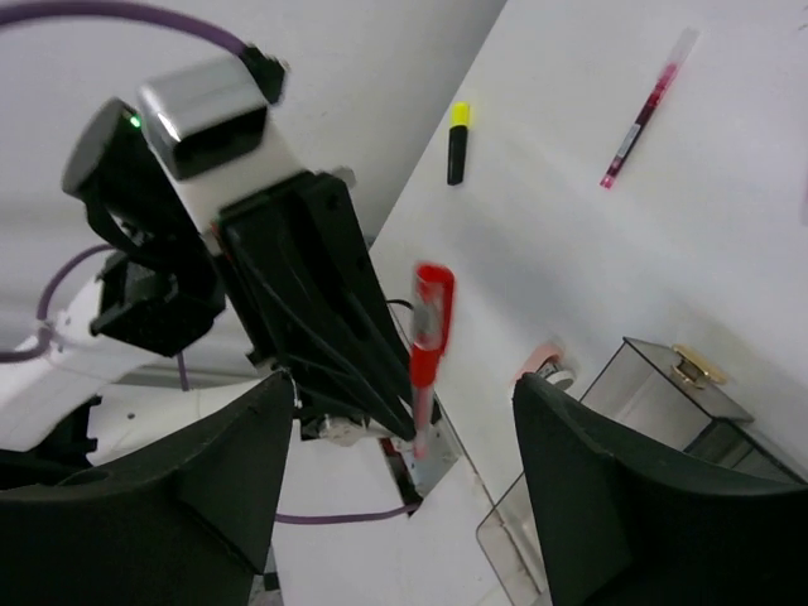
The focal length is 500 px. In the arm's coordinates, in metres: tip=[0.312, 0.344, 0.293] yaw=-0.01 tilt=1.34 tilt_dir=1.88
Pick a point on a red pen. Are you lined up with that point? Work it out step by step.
Red pen: at (688, 37)
Where the gripper would land if lowered straight down: (777, 429)
Offset right in the picture ≈ 0.008 m (measured parallel to the ground, though from here the point appears left of the landing spot)
Offset up in the picture ≈ 0.322 m
Picture right, in the arm's axes = (cos(yaw), sin(yaw)) = (cos(-0.01), sin(-0.01)) = (1.000, -0.010)
Picture up, in the arm's axes = (-sin(yaw), cos(yaw)) = (0.010, 1.000)
Move = offset right × picture right + offset up × picture up = 0.008 × (1.000, -0.010) + 0.322 × (0.010, 1.000) = (0.011, 0.322) m
Target = tip + move = (0.312, 0.344) + (0.011, 0.322) = (0.323, 0.666) m
Length of the move = √(0.011² + 0.322²) = 0.322 m
Lined up (within 0.02 m)? 0.322 ≥ 0.02, so no
